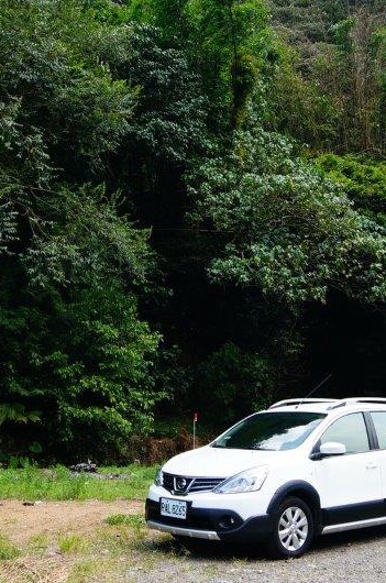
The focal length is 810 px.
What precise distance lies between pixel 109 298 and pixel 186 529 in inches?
378

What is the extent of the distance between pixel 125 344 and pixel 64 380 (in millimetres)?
1492

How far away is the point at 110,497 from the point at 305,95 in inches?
783

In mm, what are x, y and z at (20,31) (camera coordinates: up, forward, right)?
(4826, 14541, -3208)

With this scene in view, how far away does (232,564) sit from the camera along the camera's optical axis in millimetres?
7268

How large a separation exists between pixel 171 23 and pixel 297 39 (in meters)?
16.1

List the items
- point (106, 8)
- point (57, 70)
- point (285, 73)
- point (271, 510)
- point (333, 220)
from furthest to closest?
point (285, 73), point (106, 8), point (333, 220), point (57, 70), point (271, 510)

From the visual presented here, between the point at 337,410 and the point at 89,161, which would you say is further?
the point at 89,161

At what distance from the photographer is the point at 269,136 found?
2011cm

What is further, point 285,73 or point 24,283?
point 285,73

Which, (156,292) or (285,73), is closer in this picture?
(156,292)

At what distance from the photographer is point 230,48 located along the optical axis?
20297mm

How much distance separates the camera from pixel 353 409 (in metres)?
8.65

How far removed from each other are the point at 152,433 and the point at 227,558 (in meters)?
11.6

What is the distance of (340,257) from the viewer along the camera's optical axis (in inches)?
729

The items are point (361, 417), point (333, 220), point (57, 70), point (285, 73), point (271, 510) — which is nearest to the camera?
point (271, 510)

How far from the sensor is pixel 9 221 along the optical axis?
14958mm

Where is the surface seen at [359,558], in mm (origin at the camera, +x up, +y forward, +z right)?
(-2452, 7787, 1536)

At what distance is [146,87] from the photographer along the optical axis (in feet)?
64.5

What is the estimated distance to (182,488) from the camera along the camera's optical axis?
750cm

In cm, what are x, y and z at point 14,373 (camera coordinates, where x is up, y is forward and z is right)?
(-156, 1566, -343)

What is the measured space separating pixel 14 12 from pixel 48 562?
1078cm

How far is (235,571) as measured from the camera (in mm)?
7031
